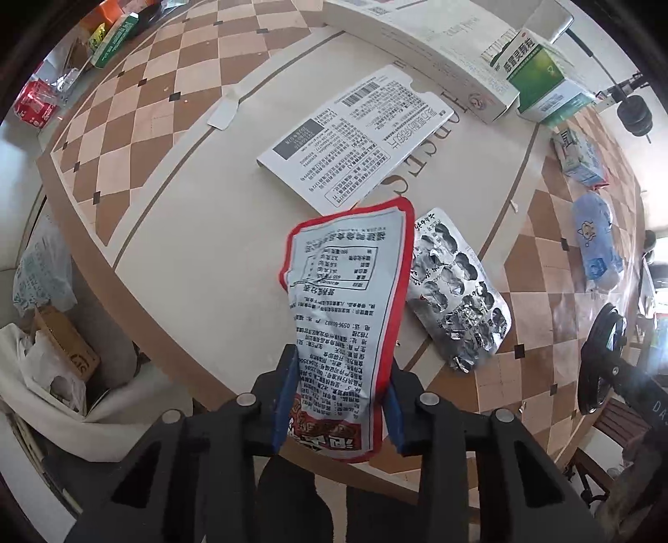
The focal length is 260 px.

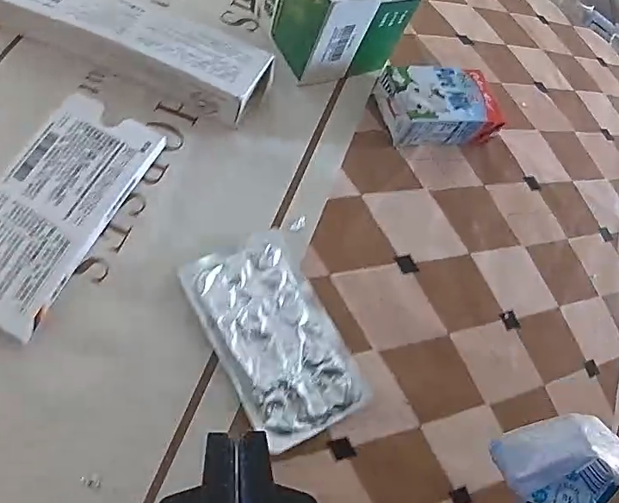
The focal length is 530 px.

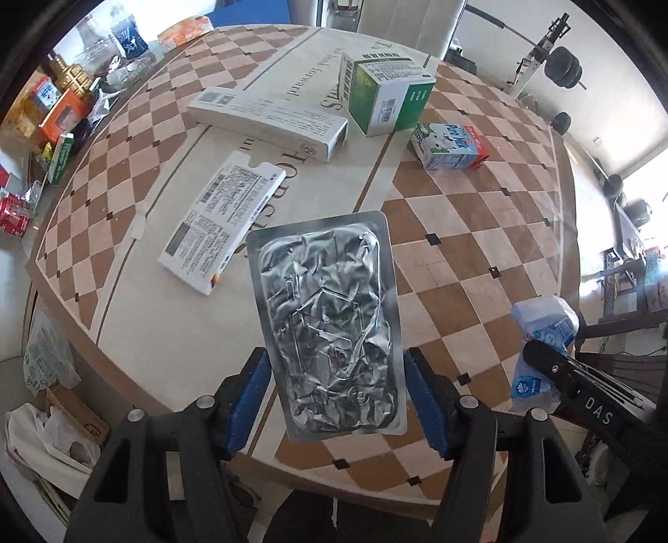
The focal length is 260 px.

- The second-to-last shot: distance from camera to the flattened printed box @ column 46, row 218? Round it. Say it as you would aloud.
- twenty-seven centimetres
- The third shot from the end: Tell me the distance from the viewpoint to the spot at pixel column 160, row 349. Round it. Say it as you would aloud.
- sixteen centimetres
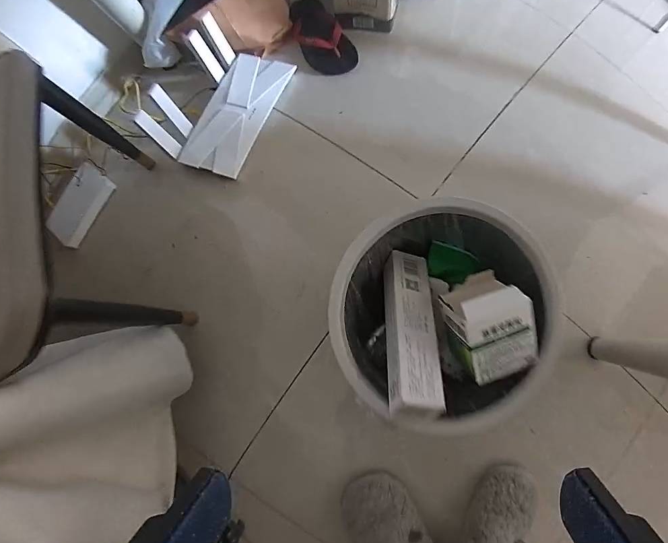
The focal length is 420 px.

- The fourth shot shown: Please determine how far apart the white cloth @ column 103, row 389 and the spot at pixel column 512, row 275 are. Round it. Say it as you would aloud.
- forty-seven centimetres
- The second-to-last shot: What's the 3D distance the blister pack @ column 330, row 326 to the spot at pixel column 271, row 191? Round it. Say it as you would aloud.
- nineteen centimetres
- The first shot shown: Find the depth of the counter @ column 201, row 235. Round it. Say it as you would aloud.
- seventeen centimetres
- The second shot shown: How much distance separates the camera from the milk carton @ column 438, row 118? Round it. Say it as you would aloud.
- thirty-six centimetres
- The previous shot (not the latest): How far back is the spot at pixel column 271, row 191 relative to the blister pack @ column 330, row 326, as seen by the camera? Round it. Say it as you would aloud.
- fourteen centimetres
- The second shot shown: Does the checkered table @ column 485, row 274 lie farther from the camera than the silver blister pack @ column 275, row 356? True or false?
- true
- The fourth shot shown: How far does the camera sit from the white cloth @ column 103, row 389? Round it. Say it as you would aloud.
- forty-one centimetres
